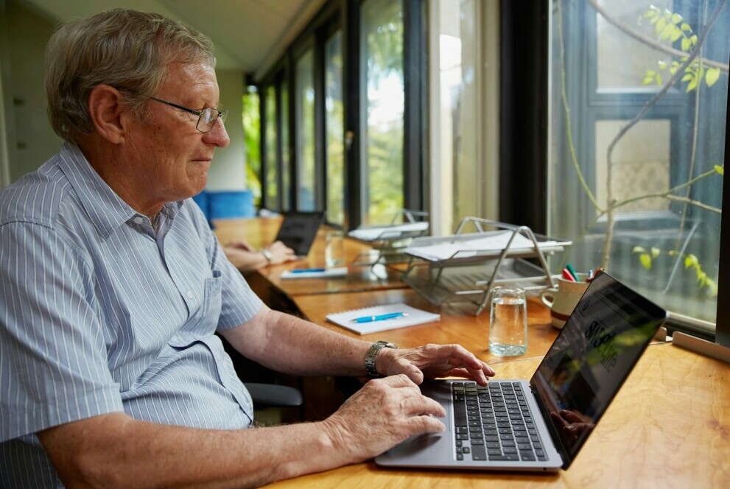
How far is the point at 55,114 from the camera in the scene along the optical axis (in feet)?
3.60

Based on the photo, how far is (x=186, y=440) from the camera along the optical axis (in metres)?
0.80

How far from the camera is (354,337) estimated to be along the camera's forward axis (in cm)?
138

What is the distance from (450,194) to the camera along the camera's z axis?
2.30 meters

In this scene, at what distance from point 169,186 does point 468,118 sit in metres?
1.36

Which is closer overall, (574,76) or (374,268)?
(574,76)

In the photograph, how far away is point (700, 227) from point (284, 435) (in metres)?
1.10

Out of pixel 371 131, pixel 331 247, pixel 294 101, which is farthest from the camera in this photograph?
pixel 294 101

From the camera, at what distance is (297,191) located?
17.9ft

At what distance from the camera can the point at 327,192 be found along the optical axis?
4547 millimetres

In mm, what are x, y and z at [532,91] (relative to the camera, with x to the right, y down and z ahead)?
(573, -523, 2033)

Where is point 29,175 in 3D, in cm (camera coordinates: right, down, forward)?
(-56, -12, 100)

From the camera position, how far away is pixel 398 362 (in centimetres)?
112

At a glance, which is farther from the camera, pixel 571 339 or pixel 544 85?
pixel 544 85

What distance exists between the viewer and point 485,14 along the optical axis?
6.84 ft

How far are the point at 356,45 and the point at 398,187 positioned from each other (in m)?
1.00

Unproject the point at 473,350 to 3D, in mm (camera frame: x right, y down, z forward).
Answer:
(235, 229, 1288)

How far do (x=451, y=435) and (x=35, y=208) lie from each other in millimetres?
713

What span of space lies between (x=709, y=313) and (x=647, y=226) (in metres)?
0.28

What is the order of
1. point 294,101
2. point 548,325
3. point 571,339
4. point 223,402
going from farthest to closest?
point 294,101, point 548,325, point 223,402, point 571,339

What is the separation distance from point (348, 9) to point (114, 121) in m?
2.80

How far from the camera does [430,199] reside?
2.33 metres
